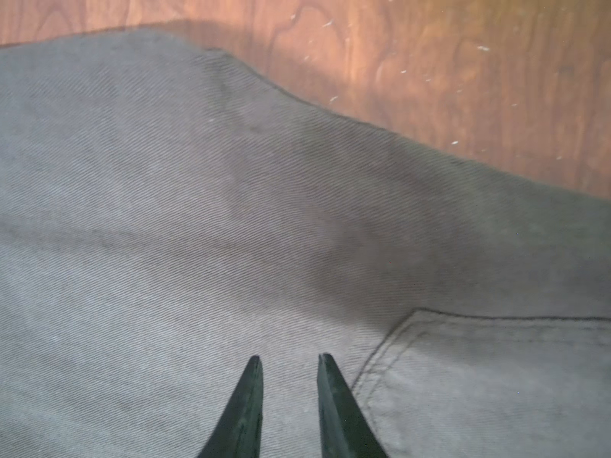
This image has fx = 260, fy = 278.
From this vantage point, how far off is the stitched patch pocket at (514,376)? I'd say 13.0 centimetres.
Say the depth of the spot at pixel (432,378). It's 13.6 centimetres away.
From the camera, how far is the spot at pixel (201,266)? The camera is 13.5 centimetres from the spot at pixel (201,266).
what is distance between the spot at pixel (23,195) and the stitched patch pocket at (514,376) 27.0 centimetres or so.
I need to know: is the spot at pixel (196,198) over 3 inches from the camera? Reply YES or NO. YES
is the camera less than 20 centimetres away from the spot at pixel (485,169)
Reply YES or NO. YES
